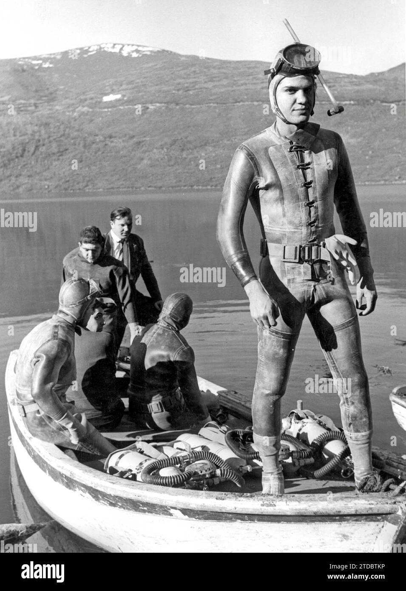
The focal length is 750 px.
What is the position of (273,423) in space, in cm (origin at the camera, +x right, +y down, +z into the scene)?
(45, 82, 479)

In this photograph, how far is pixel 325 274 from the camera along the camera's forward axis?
15.4ft

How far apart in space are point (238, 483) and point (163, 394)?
4.57 feet

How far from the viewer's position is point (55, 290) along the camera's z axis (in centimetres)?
1662

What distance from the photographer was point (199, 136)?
65375mm

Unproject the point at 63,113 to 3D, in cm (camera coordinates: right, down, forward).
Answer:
(-1393, -1811, 7438)

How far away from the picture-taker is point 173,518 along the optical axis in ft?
16.5

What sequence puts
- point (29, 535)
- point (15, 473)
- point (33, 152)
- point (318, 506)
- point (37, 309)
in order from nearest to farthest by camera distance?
point (318, 506), point (29, 535), point (15, 473), point (37, 309), point (33, 152)

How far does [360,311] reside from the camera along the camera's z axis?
16.8 feet

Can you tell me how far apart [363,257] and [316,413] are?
4243 mm

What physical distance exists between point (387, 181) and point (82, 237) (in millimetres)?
47451

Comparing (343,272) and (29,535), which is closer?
(343,272)

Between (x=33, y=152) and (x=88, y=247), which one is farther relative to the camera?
(x=33, y=152)

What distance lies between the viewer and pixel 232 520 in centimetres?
484

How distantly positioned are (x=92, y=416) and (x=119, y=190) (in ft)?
174

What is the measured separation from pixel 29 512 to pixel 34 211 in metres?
34.7

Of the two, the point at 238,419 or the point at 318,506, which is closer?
the point at 318,506

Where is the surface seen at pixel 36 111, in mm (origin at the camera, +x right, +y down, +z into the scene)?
(-16310, -18037, 73062)

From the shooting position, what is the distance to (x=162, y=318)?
6465 mm

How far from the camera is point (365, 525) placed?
4.73 m

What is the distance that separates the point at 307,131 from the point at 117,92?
77892 mm

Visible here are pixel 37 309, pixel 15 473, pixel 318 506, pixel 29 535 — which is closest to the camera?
pixel 318 506

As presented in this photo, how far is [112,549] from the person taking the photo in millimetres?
5578
